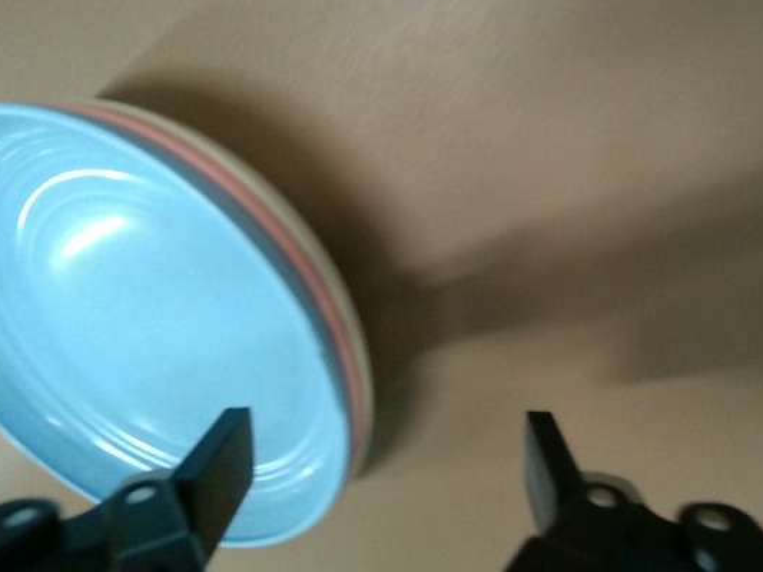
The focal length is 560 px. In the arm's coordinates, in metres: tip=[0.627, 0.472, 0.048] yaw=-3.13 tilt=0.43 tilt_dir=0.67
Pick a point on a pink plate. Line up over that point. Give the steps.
Pink plate: pixel (315, 295)
Spot straight below the gripper: (442, 349)
Gap right in the picture ≈ -0.030 m
Gap up in the picture ≈ 0.035 m
Picture right, in the arm's axes = (cos(yaw), sin(yaw)) = (cos(-3.13), sin(-3.13)) = (-1.000, -0.012)
Picture up, in the arm's axes = (-sin(yaw), cos(yaw)) = (0.012, -1.000)
Move = gap right * picture right + gap up * picture up = -0.030 * (-1.000, -0.012) + 0.035 * (0.012, -1.000) = (0.030, -0.035) m
Goal = tip + move = (0.627, 0.472) + (0.030, -0.035) = (0.657, 0.437) m
Length of the move = sqrt(0.030^2 + (-0.035)^2) = 0.046 m
Lined up before moving (within 0.02 m)? 0.046 >= 0.02, so no
